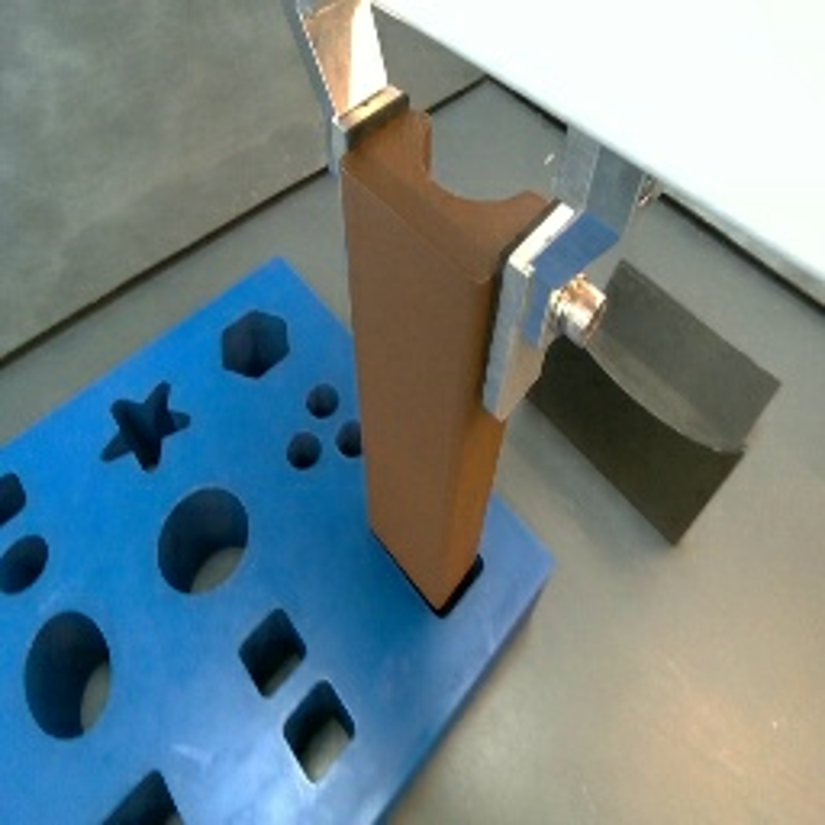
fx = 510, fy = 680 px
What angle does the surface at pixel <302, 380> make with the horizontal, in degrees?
1°

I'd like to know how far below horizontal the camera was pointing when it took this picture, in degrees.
52°

